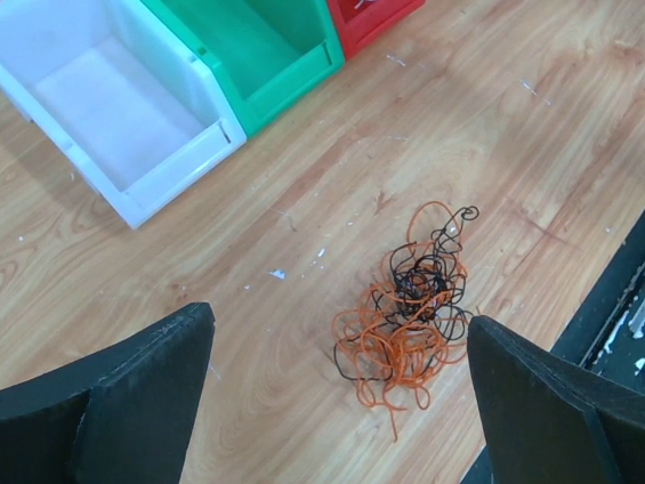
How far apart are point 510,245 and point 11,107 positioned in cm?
46.0

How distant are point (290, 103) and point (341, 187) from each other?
0.284ft

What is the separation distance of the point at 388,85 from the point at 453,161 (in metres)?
0.100

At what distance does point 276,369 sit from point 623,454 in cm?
34.9

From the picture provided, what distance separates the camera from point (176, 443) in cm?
12.2

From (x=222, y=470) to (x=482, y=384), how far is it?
300mm

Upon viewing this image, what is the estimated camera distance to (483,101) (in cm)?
50.3

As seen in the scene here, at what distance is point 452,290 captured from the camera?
0.423 m

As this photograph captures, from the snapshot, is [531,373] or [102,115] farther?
[102,115]

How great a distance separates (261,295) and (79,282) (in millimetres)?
144

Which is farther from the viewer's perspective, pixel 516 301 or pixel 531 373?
pixel 516 301

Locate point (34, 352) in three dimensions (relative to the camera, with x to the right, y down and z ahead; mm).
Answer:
(-218, 84, 377)

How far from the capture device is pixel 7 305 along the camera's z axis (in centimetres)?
38.4

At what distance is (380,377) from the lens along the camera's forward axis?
0.405 m

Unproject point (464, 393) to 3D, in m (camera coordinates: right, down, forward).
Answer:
(0.121, 0.129, 0.410)

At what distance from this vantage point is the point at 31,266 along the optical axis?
1.298 ft

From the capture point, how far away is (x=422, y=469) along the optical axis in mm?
387

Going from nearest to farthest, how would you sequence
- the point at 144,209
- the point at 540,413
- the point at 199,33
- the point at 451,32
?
the point at 540,413
the point at 144,209
the point at 199,33
the point at 451,32

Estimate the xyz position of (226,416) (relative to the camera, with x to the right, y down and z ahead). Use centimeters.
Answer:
(-7.4, 13.5, 38.1)

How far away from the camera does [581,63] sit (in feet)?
1.762

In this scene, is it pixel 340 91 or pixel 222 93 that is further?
pixel 340 91

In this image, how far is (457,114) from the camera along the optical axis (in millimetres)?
493

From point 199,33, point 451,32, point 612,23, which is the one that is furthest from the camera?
point 612,23
